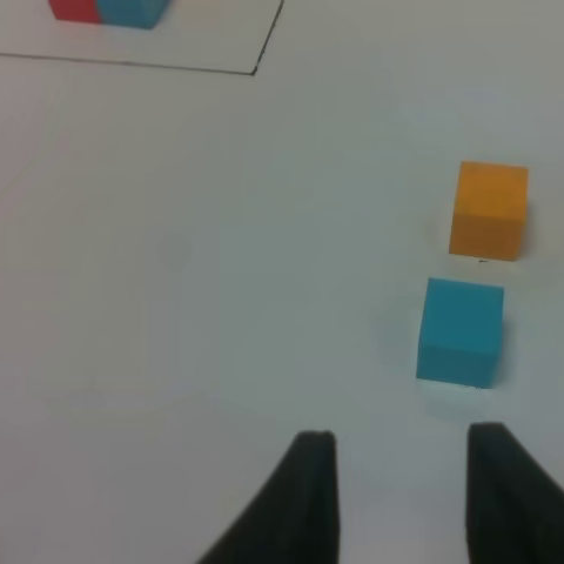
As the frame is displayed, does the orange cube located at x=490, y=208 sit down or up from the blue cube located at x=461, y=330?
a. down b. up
b
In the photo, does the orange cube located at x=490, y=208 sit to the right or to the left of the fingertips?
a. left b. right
b
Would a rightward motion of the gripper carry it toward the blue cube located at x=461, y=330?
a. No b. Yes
b
